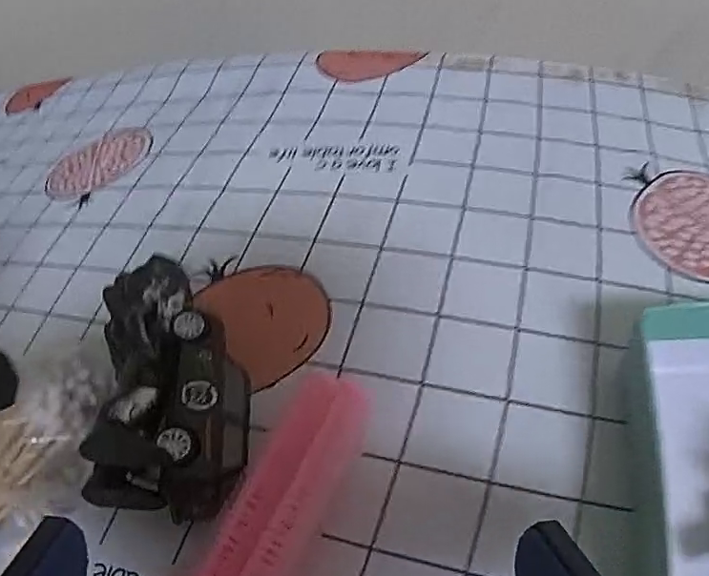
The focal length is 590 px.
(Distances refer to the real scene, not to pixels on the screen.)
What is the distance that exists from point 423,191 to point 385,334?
79 mm

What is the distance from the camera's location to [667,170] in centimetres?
24.4

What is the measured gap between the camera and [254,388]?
8.02 inches

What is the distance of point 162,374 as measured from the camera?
17.4 centimetres

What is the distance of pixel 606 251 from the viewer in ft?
0.724

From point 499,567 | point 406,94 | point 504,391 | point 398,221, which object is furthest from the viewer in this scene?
point 406,94

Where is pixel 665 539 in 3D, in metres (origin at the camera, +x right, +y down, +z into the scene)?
(0.077, 0.058, 0.119)

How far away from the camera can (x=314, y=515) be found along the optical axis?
15.5 cm

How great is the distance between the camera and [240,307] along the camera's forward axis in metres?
0.231

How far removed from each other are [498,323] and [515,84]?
165mm

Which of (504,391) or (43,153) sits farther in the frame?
(43,153)

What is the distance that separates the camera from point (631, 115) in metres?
0.277

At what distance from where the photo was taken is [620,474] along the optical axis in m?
0.162

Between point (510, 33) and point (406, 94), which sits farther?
point (510, 33)

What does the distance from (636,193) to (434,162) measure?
0.311ft

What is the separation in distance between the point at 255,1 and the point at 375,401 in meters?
0.318

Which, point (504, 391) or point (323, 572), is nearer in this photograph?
point (323, 572)

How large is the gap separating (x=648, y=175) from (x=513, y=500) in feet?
0.549

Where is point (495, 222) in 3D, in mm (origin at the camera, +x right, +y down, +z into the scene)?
(59, -28, 239)

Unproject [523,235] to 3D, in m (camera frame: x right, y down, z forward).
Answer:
(0.069, -0.022, 0.232)

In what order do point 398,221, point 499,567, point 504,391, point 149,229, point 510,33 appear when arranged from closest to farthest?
point 499,567, point 504,391, point 398,221, point 149,229, point 510,33

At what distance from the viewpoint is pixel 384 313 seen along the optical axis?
218mm

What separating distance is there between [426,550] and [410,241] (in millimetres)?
125
